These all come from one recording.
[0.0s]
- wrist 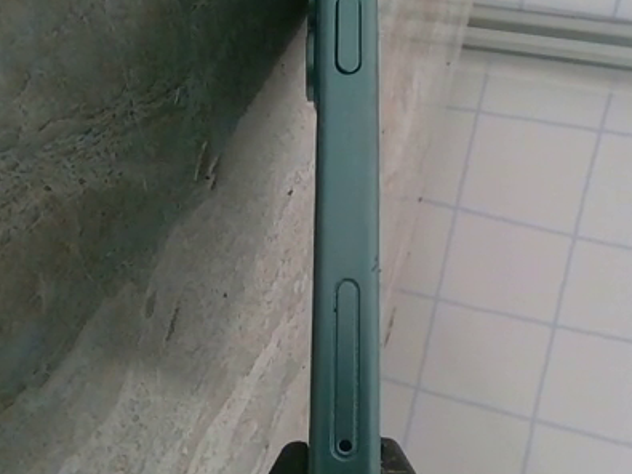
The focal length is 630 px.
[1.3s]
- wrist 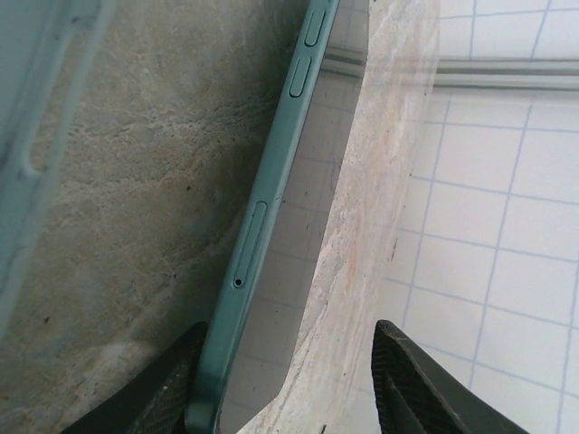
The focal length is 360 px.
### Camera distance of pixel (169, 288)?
From the lens, pixel (169, 288) is about 8.7 centimetres away.

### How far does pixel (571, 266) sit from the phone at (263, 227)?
The estimated distance from pixel (571, 266) to the phone at (263, 227) is 46.6 centimetres.

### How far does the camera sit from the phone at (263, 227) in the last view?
In camera coordinates, the phone at (263, 227) in the last view has a depth of 8.2 centimetres.

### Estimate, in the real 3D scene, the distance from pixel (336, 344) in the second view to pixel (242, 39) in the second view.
The vector from pixel (336, 344) in the second view to pixel (242, 39) in the second view has a length of 21.6 centimetres.

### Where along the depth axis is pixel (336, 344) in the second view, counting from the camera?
In camera coordinates, pixel (336, 344) in the second view has a depth of 25.3 centimetres.

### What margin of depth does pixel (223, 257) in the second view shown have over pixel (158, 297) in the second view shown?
Depth-wise, pixel (223, 257) in the second view shown exceeds pixel (158, 297) in the second view shown by 2.1 centimetres.

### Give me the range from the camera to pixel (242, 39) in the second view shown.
The distance from the camera to pixel (242, 39) in the second view shown is 9.4 centimetres.

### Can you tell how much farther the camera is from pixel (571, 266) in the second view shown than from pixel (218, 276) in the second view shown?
The range offset of pixel (571, 266) in the second view shown beyond pixel (218, 276) in the second view shown is 30.0 centimetres.

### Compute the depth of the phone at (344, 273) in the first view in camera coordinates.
In camera coordinates, the phone at (344, 273) in the first view has a depth of 7.4 centimetres.

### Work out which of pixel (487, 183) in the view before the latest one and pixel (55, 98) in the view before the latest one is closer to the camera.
Out of pixel (487, 183) in the view before the latest one and pixel (55, 98) in the view before the latest one, closest to the camera is pixel (55, 98) in the view before the latest one.

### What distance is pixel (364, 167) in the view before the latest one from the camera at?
Along the camera's viewing axis, pixel (364, 167) in the view before the latest one is 7.7 centimetres out.

